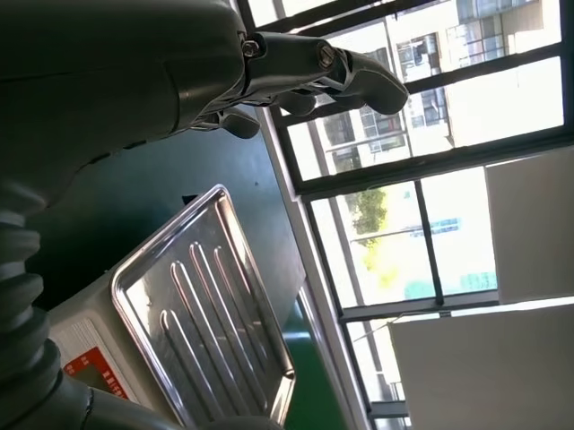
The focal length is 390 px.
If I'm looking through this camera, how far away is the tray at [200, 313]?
41.4 cm

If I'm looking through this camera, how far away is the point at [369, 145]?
231.3 cm

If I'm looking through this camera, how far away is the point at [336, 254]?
267.6 cm

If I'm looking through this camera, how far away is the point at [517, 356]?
217.3 cm

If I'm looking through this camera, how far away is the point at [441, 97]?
210.7 cm

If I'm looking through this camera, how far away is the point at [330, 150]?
239.1 cm

